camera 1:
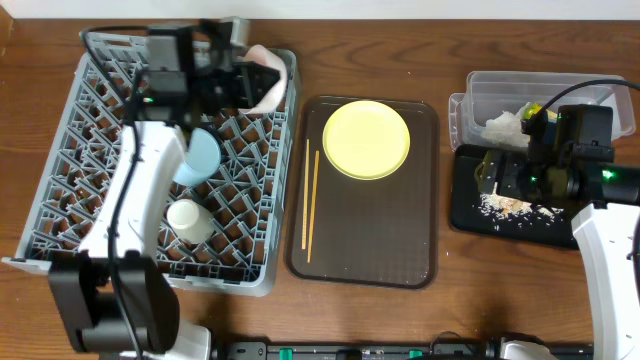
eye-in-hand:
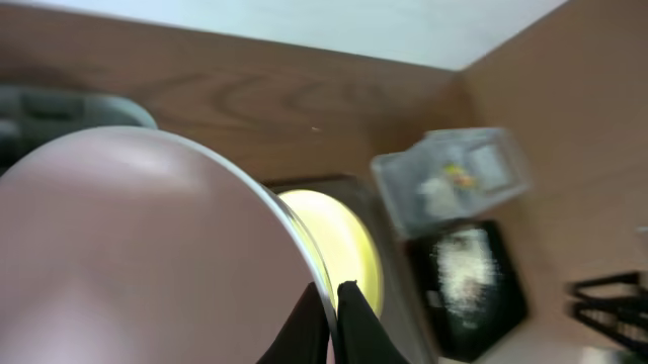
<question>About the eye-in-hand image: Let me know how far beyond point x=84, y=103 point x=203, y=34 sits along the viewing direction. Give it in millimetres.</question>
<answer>201 mm.</answer>
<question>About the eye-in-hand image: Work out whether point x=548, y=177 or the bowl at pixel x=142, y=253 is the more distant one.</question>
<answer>Point x=548, y=177.</answer>
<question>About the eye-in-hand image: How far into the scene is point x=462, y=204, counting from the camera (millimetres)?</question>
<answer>614 mm.</answer>
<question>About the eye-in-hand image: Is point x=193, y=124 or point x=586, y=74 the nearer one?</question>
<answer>Point x=193, y=124.</answer>
